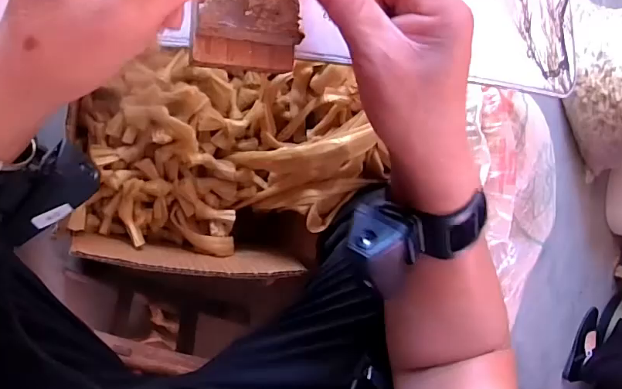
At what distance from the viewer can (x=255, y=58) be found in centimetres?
25.8

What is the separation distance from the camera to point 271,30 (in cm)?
24.4

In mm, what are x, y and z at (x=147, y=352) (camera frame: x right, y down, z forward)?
(-164, 176, 476)

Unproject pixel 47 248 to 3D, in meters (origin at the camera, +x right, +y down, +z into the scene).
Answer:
(-0.407, 0.098, 0.666)

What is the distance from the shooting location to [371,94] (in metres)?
0.228

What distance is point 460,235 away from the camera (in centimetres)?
27.6

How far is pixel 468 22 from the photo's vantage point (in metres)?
0.220

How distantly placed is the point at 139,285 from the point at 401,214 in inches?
22.30

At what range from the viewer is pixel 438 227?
10.79 inches

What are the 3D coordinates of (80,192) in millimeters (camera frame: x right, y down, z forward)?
(-125, 1, 238)

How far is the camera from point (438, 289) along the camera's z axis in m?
0.310

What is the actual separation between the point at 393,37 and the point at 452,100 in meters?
0.043

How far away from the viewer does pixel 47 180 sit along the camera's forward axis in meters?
0.218

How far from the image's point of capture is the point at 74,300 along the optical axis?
2.280ft
